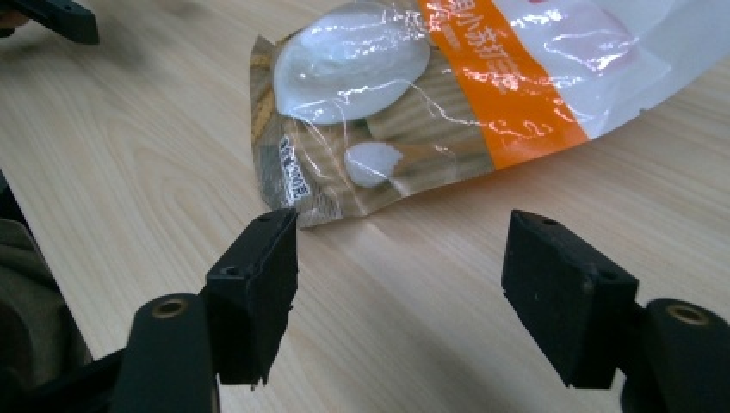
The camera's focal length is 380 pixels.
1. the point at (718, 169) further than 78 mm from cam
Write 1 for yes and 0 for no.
1
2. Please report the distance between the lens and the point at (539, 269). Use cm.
Approx. 8.4 cm
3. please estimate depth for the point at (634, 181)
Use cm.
Approx. 16.0 cm
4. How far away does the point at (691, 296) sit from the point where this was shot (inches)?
Approx. 5.2 in
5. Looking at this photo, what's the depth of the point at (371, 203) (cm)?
Approx. 16.8 cm
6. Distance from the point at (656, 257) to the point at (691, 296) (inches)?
Approx. 0.7 in
